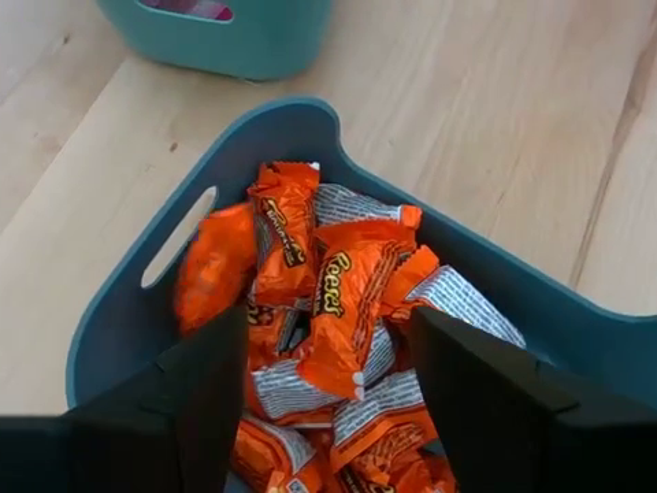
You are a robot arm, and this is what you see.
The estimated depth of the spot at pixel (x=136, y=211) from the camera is 23.3 centimetres.
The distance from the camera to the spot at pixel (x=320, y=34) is 24.4 centimetres.
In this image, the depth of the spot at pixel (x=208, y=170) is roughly 16.3 centimetres.
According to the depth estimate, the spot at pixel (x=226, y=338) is 8.5 centimetres from the camera.
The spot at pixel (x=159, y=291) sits 17.1 centimetres from the camera.
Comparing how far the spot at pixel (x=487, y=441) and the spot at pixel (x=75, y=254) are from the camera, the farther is the spot at pixel (x=75, y=254).
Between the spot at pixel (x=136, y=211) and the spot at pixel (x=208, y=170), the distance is 9.2 centimetres.
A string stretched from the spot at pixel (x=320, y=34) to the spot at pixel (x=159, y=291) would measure 16.4 centimetres.
